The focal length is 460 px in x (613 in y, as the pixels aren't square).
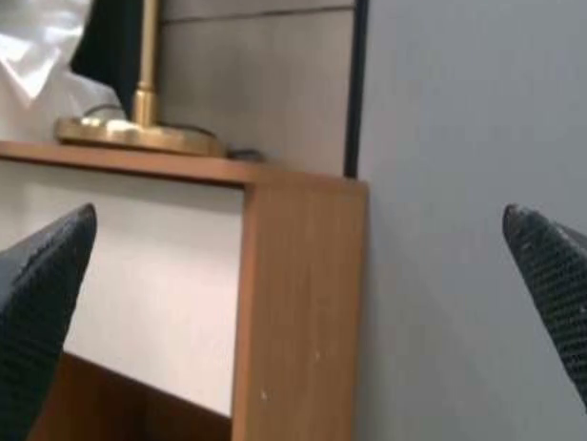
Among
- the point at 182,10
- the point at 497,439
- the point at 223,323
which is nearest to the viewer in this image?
the point at 223,323

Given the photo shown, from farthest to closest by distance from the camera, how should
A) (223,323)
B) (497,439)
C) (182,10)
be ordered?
(182,10) > (497,439) > (223,323)

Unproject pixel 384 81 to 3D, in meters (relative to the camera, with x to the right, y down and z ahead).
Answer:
(0.113, -0.131, 0.590)

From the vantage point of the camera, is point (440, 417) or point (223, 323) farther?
point (440, 417)

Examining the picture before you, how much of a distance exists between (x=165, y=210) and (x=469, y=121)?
0.360m

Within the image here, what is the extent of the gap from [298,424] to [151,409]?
38.7 cm

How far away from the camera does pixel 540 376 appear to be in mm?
522

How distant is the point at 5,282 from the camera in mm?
83

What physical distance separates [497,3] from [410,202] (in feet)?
0.631

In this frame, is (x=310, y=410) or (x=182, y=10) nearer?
(x=310, y=410)

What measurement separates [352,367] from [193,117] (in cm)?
38.2

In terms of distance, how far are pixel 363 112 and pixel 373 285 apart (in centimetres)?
16.9

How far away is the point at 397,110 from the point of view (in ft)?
1.916

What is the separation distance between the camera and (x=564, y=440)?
1.687 ft

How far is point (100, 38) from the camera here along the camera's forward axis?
0.719 m

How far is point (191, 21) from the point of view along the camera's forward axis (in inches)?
29.16

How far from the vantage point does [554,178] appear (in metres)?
0.505

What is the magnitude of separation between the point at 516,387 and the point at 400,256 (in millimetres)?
166

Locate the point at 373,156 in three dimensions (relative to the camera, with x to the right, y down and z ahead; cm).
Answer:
(10.1, -6.2, 60.3)

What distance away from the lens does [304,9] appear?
640 millimetres

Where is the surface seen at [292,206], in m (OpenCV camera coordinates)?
(-0.002, -0.010, 0.422)

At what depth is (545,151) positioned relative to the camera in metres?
0.508

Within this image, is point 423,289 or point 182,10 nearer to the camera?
point 423,289
